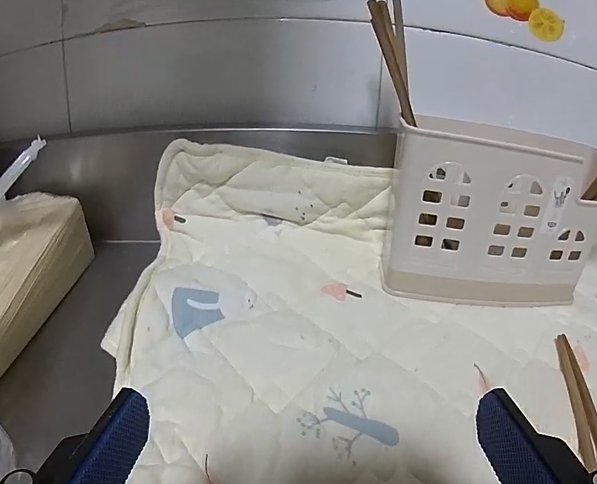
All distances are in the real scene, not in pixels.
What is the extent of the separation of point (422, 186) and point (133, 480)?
27.0 cm

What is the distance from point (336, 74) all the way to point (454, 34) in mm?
126

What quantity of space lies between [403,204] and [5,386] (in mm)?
334

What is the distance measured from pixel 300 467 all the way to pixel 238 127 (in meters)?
0.302

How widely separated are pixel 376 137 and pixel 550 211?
17.4cm

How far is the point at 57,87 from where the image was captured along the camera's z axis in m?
0.384

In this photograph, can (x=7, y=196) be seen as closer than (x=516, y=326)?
No

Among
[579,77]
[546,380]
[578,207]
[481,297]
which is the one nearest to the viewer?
[546,380]

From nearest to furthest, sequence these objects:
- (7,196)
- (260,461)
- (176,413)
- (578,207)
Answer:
(260,461) < (176,413) < (578,207) < (7,196)

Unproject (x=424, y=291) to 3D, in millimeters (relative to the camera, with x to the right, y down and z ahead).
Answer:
(106, 41, 342)

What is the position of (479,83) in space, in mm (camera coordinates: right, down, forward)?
(184, -167, 386)

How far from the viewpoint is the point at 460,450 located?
8.24 inches

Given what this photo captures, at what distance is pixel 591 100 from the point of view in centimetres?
38.3

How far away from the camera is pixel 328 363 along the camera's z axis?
10.78 inches

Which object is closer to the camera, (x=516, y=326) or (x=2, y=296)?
(x=2, y=296)

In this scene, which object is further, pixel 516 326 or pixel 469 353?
pixel 516 326

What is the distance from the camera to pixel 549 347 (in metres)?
0.288

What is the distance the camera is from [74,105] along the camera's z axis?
39.5 cm

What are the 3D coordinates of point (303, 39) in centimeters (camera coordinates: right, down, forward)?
(0.4, -19.4, 37.1)

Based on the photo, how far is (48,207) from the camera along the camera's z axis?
358 millimetres

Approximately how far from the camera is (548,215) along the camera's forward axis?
295mm

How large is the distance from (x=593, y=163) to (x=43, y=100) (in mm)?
564

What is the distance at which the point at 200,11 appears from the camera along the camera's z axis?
35.6 centimetres
